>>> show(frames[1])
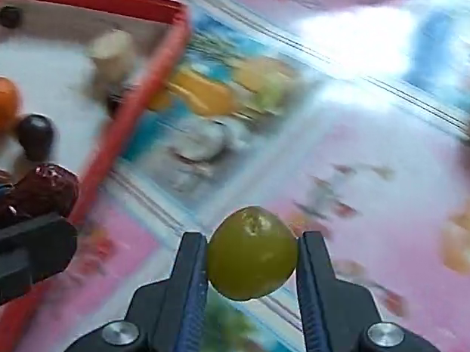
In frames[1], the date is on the left.
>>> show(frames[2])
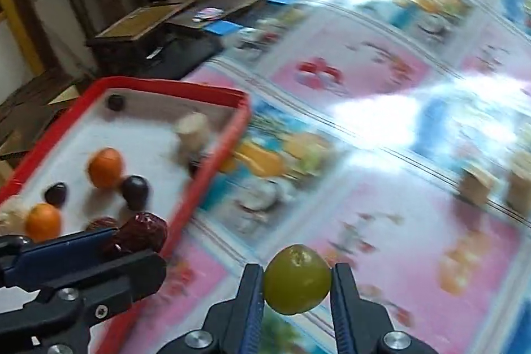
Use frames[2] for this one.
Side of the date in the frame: left.
